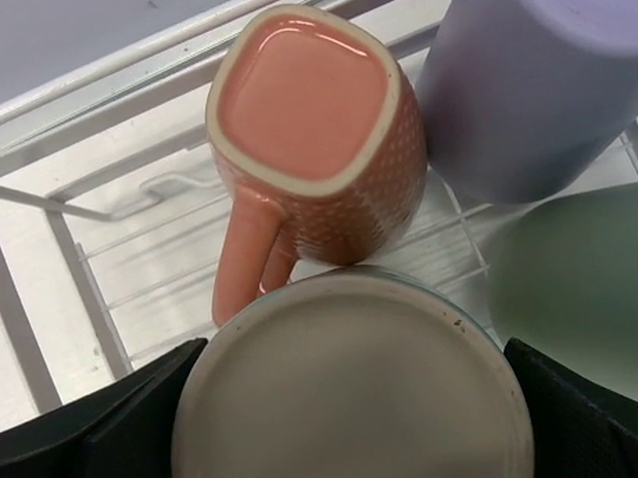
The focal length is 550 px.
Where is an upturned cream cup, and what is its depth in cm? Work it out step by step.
Location: (351, 462)
Endpoints: (174, 432), (531, 432)
Apparent span = 531 - 174 = 357 px
Physical span ~ 6.8 cm
Distance = focal length * physical span / apparent span = 550 * 6.8 / 357 = 10.5 cm
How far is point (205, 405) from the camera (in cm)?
10.4
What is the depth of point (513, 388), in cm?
10.2
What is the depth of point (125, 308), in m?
0.298
